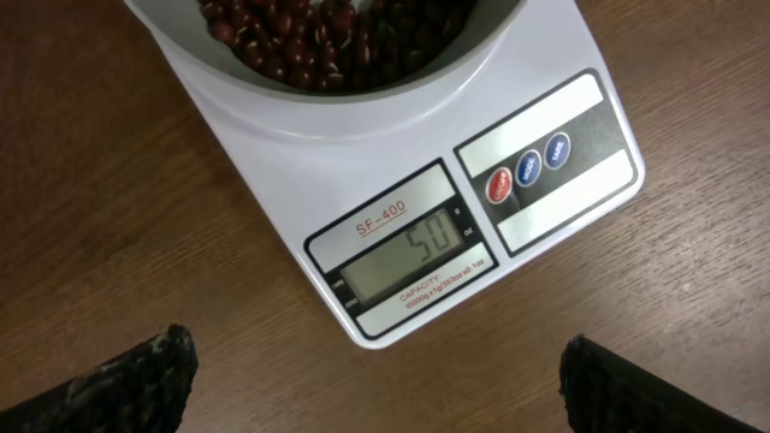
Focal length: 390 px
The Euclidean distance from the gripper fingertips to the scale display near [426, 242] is 79 mm.
